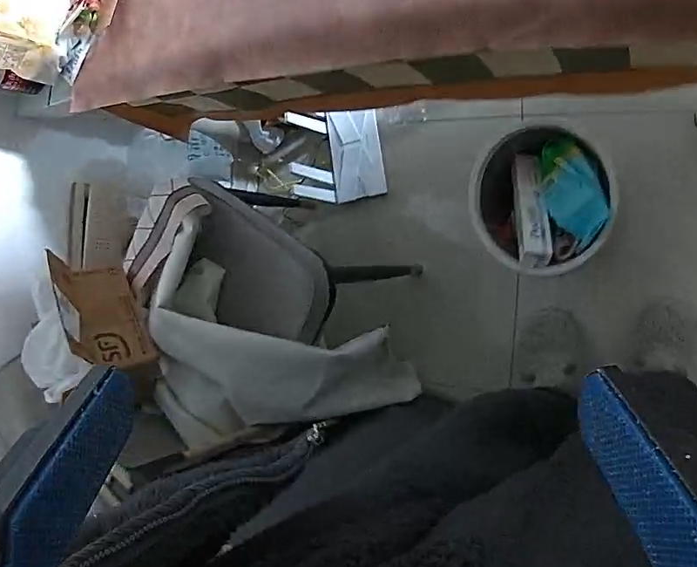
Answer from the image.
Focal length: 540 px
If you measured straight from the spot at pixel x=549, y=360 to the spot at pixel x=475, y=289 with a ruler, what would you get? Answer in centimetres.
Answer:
22.2 cm
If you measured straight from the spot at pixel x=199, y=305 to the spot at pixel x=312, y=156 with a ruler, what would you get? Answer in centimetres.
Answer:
58.4 cm
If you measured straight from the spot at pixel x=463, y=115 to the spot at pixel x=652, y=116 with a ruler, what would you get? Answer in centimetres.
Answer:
41.5 cm
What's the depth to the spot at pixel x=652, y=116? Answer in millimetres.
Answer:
909 mm
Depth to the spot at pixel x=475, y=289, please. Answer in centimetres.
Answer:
113.0 cm
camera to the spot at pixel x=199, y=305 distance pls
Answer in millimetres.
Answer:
893 mm
